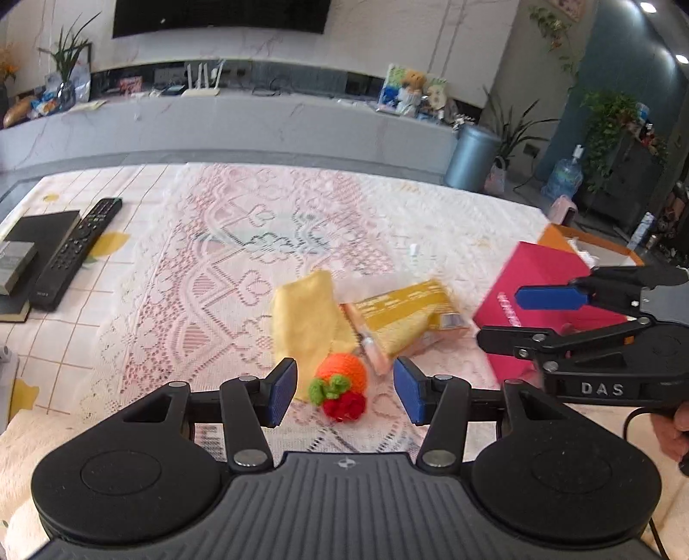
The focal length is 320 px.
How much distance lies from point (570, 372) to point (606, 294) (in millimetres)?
99

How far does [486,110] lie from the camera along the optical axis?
1824 mm

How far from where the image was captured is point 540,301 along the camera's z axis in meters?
0.213

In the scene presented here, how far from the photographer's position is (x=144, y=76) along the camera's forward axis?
127.9 cm

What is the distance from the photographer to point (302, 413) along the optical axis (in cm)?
24.3

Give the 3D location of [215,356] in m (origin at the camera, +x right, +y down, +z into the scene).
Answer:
(-0.114, 0.060, 0.261)

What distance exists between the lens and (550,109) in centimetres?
183.0

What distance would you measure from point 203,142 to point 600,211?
10.557 feet

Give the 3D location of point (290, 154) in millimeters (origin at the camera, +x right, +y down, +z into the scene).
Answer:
(-300, -721, 1622)

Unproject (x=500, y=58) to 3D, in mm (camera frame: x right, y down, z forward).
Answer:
(1015, -1508, 1544)

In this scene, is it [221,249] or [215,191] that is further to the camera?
[215,191]

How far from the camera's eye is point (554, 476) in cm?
4.7

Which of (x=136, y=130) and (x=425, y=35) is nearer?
(x=136, y=130)

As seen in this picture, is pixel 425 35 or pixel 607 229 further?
pixel 607 229

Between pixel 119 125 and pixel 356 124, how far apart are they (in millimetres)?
1310

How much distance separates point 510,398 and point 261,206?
0.422m

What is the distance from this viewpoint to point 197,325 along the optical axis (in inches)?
10.94

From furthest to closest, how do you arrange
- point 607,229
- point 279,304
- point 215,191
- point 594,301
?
point 607,229 → point 215,191 → point 279,304 → point 594,301

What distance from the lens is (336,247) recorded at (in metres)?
0.409

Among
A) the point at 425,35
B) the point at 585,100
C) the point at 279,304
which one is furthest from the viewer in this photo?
the point at 585,100

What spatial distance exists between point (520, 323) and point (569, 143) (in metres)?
2.745

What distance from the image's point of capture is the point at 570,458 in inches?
1.98

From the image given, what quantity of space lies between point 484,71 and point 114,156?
7.571 feet
